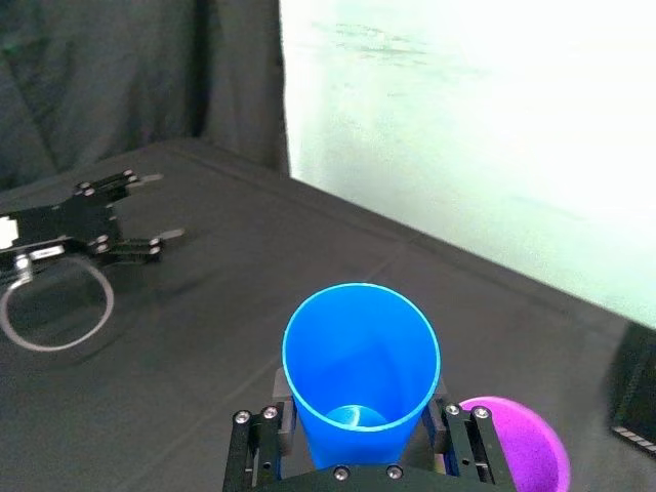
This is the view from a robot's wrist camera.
I need to know: is point x=511, y=388 over 80 centimetres from the camera? Format: JSON
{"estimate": false}

What depth would a depth sensor at the camera report for point x=295, y=278 in cm? Format: JSON
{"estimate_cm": 48.0}

Relative to the camera, is point x=133, y=191 farther off than point x=637, y=221? Format: JSON
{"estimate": false}

Compute the depth of point x=21, y=321 in camera coordinates. Give it in cm. Format: JSON
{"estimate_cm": 43.0}

